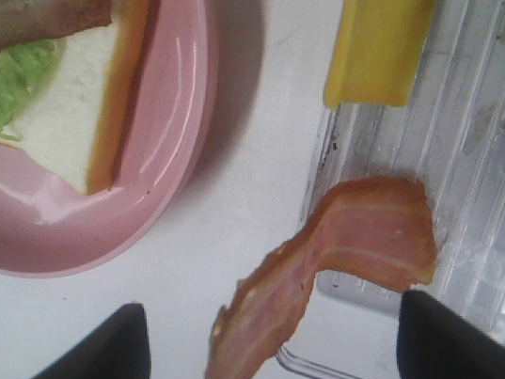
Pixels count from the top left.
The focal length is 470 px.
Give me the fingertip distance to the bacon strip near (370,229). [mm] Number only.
85
